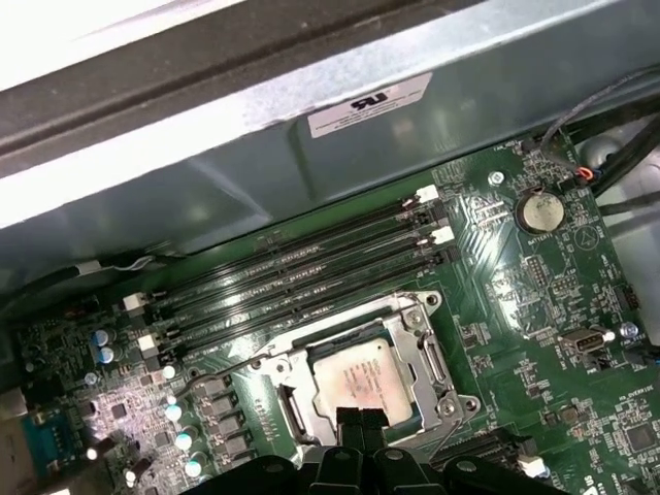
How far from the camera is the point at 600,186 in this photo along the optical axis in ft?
0.71

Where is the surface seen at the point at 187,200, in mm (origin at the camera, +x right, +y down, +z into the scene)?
(-45, -16, 127)

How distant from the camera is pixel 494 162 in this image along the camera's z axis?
8.17 inches

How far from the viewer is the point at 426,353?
0.20 metres

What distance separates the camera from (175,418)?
19.8 cm

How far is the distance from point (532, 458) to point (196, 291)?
17.9cm

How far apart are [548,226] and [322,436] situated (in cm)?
15.1

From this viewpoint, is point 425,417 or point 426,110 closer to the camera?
point 426,110

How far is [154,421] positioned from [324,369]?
0.09m

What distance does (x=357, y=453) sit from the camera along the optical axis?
4.40 inches

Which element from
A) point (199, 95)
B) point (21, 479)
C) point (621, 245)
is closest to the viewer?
point (199, 95)

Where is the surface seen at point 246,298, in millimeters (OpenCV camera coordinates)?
(-42, 23, 206)

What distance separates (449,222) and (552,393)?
0.10 m

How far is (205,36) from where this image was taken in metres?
0.06

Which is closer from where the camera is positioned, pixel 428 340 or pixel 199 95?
pixel 199 95

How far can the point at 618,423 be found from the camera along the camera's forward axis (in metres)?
0.20

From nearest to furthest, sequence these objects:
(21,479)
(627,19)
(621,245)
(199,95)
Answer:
(199,95), (627,19), (21,479), (621,245)

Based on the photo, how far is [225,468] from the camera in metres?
0.20

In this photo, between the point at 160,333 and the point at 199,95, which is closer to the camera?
the point at 199,95

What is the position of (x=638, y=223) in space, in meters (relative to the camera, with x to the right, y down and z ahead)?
(0.168, -0.016, 0.220)

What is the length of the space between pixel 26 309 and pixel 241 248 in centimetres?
11.1

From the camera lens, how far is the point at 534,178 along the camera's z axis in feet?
0.68

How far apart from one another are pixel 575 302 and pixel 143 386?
8.80 inches
